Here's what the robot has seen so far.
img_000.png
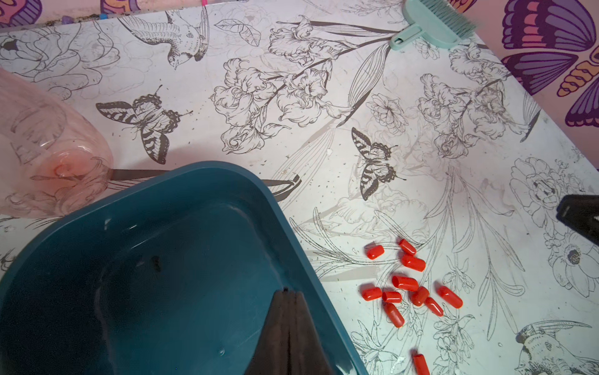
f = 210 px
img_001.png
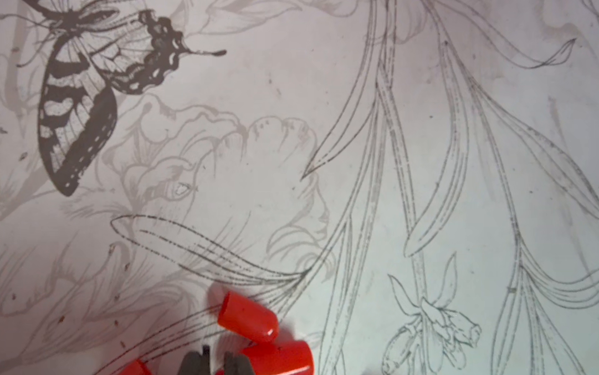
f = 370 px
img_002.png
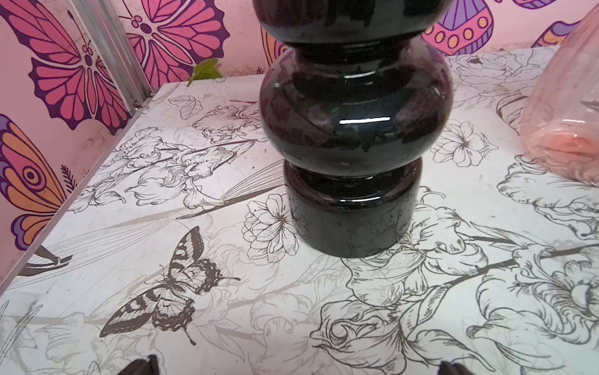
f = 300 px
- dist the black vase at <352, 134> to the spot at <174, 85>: 0.380 m.
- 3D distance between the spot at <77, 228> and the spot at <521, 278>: 0.343 m.
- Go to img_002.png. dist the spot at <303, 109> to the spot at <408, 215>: 0.098 m.
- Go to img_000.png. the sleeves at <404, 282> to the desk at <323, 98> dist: 0.225 m.
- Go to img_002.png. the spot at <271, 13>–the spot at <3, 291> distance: 0.274 m.
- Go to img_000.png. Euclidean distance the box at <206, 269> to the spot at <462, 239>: 0.287 m.
